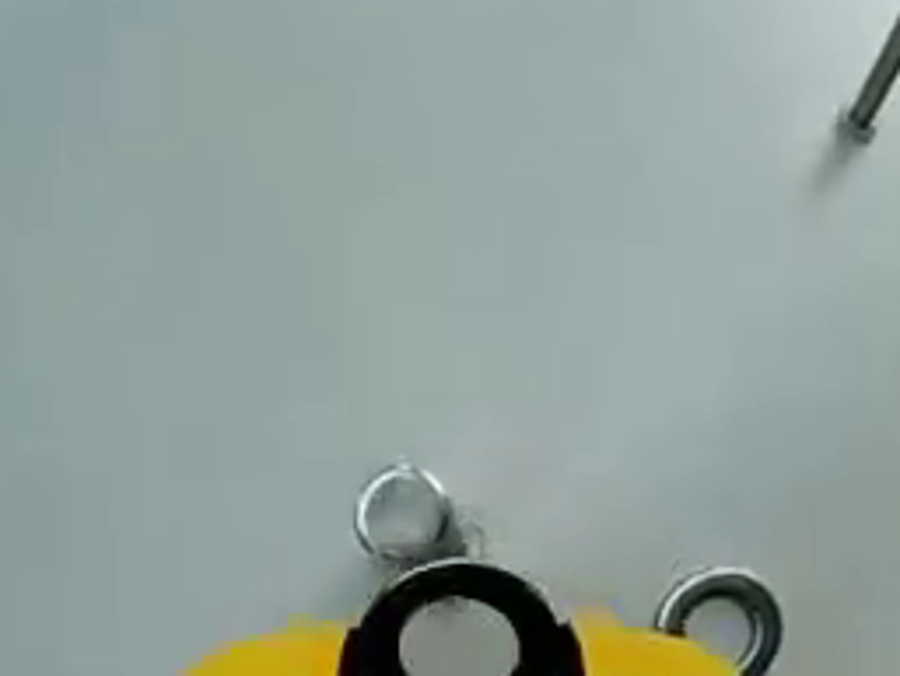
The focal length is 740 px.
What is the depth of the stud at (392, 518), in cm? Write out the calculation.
Actual size ≈ 1.9 cm
Opposite edges: (356, 529), (451, 502)
Size in pixels = √((451 − 356)² + (529 − 502)²) = 99 px
Distance from the camera = focal length × actual size ÷ size in pixels = 740 × 1.9 ÷ 99 = 14.2 cm
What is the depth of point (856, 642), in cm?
17.2
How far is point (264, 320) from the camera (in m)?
0.232
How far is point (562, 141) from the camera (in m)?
0.254
